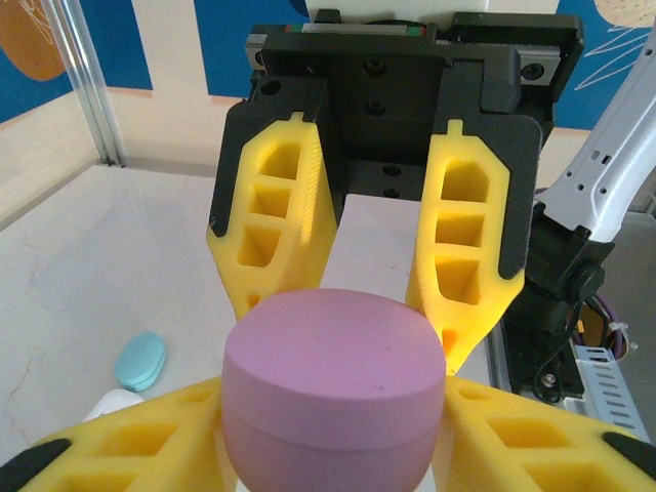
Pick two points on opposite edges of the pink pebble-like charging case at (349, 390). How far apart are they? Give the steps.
True size ≈ 3.8 cm
Edge pixels: (222, 390), (444, 390)
Size in pixels = 444 - 222 = 222 px
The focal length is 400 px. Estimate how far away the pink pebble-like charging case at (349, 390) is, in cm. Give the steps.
Depth = focal length · true size / size in pixels = 400 · 3.8 / 222 = 6.8 cm
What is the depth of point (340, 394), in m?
0.059
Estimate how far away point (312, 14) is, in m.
0.124
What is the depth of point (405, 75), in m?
0.109
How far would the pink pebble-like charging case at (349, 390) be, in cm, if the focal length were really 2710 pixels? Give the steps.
Depth = focal length · true size / size in pixels = 2710 · 3.8 / 222 = 46.4 cm
